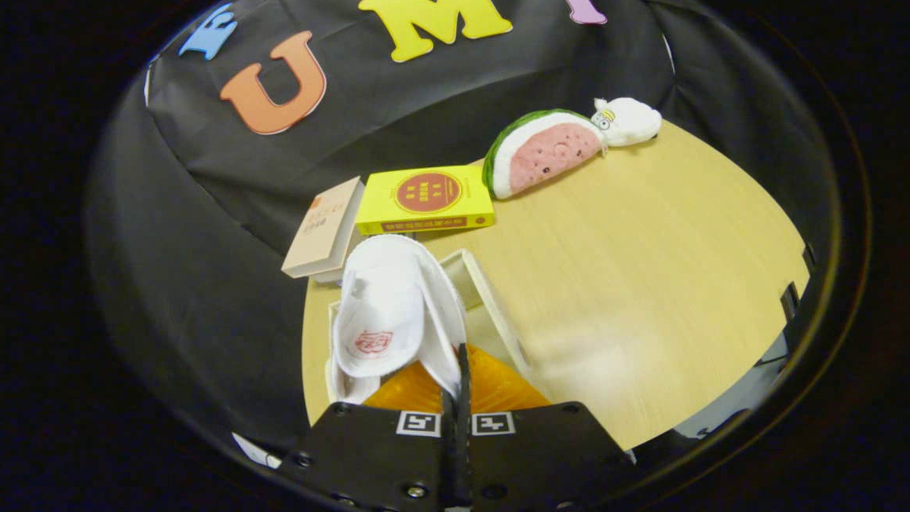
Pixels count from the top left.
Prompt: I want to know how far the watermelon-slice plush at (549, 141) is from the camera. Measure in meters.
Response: Around 0.439 meters.

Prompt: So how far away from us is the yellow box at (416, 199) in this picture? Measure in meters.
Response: Roughly 0.475 meters.

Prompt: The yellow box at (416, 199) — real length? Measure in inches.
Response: Around 10.0 inches, longest side.

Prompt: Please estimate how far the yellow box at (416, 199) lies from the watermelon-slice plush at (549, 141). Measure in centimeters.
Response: About 28.7 centimeters, straight-line.

